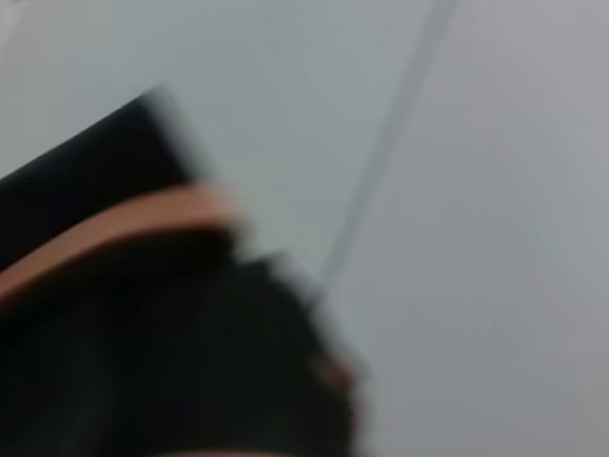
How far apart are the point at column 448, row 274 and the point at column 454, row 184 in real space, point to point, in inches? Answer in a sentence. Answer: The straight-line distance between the point at column 448, row 274 and the point at column 454, row 184 is 2.2 inches.
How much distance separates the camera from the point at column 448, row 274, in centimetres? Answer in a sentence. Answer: The point at column 448, row 274 lies at roughly 63.5 centimetres from the camera.
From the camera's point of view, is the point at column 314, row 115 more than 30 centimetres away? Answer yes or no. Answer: yes
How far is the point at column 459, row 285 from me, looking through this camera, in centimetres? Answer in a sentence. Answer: The z-distance from the camera to the point at column 459, row 285 is 63.1 centimetres.
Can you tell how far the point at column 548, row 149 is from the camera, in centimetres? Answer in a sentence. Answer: The distance between the lens and the point at column 548, row 149 is 63.9 centimetres.
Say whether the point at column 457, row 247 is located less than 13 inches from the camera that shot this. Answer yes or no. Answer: no
